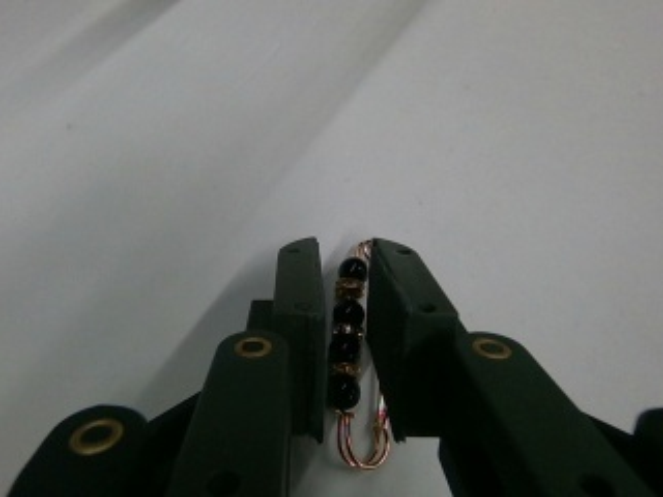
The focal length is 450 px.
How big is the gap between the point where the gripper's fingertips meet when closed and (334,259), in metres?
0.009

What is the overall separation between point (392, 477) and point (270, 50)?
128mm

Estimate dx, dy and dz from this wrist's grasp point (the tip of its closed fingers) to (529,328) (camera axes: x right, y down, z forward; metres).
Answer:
(0.050, 0.014, 0.009)

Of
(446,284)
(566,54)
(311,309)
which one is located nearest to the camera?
(311,309)

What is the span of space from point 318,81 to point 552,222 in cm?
8.4

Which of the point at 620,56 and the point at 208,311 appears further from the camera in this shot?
the point at 620,56

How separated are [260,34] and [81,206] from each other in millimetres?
81

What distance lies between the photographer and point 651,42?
0.601 ft

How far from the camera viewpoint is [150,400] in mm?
98

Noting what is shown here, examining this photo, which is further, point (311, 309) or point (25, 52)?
point (25, 52)

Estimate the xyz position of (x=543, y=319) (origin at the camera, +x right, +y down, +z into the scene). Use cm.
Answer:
(5.7, 1.9, 12.5)

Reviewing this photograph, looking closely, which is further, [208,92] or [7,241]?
[208,92]

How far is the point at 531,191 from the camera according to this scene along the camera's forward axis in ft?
0.465

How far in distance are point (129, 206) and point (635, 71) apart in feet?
0.607

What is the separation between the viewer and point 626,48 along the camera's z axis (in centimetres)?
17.9

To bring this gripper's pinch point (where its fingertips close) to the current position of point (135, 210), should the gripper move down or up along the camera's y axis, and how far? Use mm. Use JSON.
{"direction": "up", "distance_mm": 18}

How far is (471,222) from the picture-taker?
0.436 ft

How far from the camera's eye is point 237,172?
12.5 cm

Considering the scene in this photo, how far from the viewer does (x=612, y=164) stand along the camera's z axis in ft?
0.501

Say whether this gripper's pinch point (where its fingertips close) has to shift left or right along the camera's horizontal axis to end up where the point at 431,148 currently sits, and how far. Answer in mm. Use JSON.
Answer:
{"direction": "right", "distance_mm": 28}

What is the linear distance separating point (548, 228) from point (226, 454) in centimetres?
11.9

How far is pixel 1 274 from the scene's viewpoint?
102mm

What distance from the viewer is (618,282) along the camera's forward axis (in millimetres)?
134

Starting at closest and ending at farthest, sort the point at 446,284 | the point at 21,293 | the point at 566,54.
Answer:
the point at 21,293
the point at 446,284
the point at 566,54

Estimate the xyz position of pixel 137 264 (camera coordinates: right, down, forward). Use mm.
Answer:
(-48, 4, 109)

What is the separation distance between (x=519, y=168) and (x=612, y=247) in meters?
0.036

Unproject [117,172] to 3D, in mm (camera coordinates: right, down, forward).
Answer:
(-58, -20, 118)
